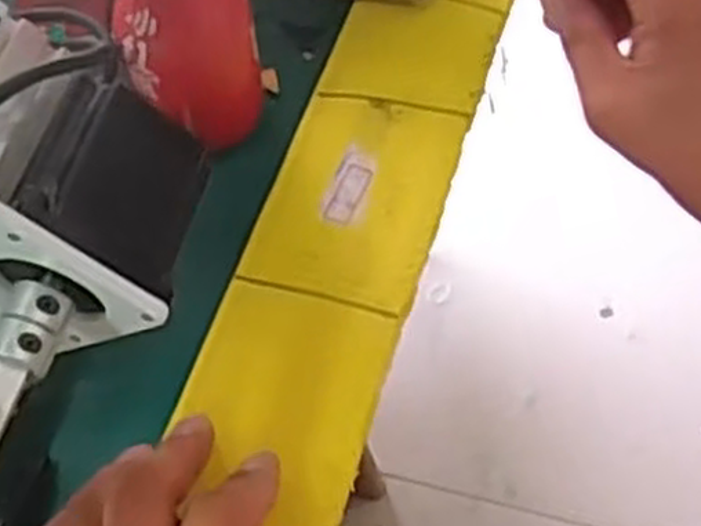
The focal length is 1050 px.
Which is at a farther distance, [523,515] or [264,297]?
[523,515]

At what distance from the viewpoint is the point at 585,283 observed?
128.9 centimetres

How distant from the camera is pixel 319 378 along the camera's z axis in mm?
428

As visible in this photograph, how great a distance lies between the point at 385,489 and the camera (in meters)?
1.16

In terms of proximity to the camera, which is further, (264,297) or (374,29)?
(374,29)

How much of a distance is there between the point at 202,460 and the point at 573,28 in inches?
10.02

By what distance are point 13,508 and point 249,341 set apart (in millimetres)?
113

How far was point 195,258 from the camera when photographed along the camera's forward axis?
0.49 metres

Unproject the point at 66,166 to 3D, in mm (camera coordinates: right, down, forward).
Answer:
(-84, -29, 312)

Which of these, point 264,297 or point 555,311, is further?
point 555,311

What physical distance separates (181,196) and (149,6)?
0.12 metres

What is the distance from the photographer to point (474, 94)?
0.49 m

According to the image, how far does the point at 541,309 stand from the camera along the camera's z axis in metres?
1.30

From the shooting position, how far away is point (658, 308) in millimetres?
1256

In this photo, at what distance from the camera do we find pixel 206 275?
1.599ft

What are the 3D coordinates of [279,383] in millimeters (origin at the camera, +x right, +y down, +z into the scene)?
(-29, 49, 427)

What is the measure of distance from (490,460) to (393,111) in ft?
2.54

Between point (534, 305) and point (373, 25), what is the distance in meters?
0.84

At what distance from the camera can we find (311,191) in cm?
47.0

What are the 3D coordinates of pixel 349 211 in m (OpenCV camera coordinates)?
(0.000, -0.023, 0.463)

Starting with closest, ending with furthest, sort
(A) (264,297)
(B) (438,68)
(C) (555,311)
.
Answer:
(A) (264,297)
(B) (438,68)
(C) (555,311)

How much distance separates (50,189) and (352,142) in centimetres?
20.0

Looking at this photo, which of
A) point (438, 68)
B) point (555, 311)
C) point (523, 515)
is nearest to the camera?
point (438, 68)
